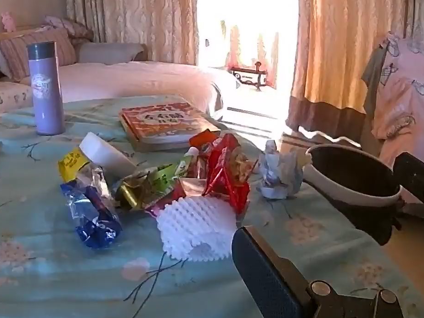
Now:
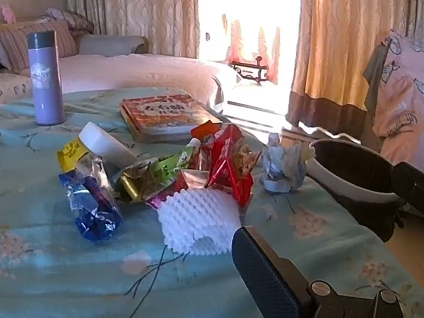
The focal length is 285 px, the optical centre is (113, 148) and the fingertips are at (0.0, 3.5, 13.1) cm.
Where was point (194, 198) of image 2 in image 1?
[192, 206]
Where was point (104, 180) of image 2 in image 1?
[105, 189]
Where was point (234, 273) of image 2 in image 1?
[231, 277]
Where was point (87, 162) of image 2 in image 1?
[88, 172]
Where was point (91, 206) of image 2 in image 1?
[91, 215]
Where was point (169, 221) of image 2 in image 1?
[168, 229]
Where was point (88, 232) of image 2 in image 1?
[89, 240]
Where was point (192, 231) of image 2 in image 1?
[190, 239]
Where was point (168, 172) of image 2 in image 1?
[167, 181]
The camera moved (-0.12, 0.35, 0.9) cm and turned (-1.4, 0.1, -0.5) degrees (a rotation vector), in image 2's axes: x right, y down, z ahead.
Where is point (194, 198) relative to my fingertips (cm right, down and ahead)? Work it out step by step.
Match in image 1: (192, 206)
Lens distortion: small
Corrected for the turn = (192, 206) rotated by (1.4, -0.1, 0.5) degrees = (191, 199)
Shift in x = 191 - 194 = -3 px, too small to triangulate
Estimated depth ≈ 25.7 cm
Right of the camera ≈ 7.6 cm
Down from the camera ≈ 4.8 cm
Offset = (right, down, depth) - fingertips = (7.6, 4.8, 25.7) - (0.0, 3.5, 13.1) = (7.6, 1.3, 12.6) cm
If I closed now, would that point be between the fingertips? no
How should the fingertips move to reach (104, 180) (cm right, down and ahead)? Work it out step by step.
Match in image 1: (105, 189)
Lens distortion: small
Corrected for the turn = (105, 189) rotated by (1.4, -0.1, 0.5) degrees = (104, 182)
Shift in y = 182 - 180 = 2 px, too small to triangulate
Estimated depth ≈ 31.6 cm
Right of the camera = (x - centre x) × depth / focal length = (104 - 113) × 31.6 / 285 = -1.0 cm
Down from the camera = (y - centre y) × depth / focal length = (180 - 148) × 31.6 / 285 = 3.5 cm
Offset = (right, down, depth) - fingertips = (-1.0, 3.5, 31.6) - (0.0, 3.5, 13.1) = (-1.0, 0.0, 18.5) cm
If I closed now, would that point be between the fingertips? no
